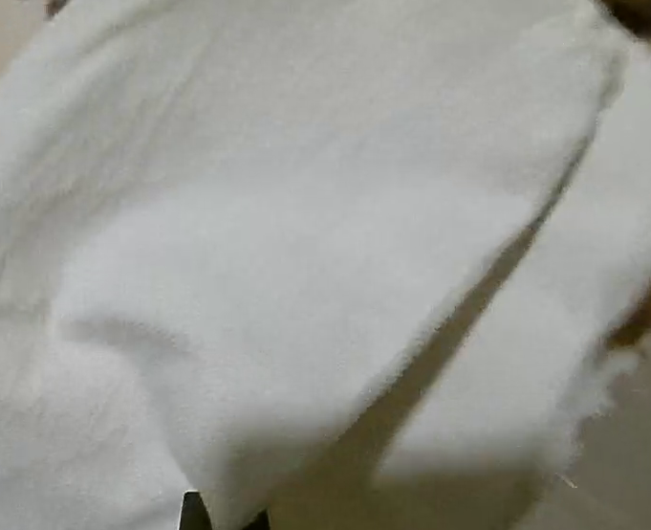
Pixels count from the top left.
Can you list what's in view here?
There is a large white cloth with a fold in it, dark gripper tips at the bottom edge, a pale surface beneath, and bits of something brown at the edges.
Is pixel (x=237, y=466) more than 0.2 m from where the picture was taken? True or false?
false
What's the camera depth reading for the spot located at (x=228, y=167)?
Depth: 0.127 m.
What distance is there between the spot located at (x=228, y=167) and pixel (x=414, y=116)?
Straight line: 0.041 m.
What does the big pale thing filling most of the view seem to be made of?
Soft woven fabric
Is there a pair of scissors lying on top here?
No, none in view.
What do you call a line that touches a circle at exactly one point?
It is called a tangent.
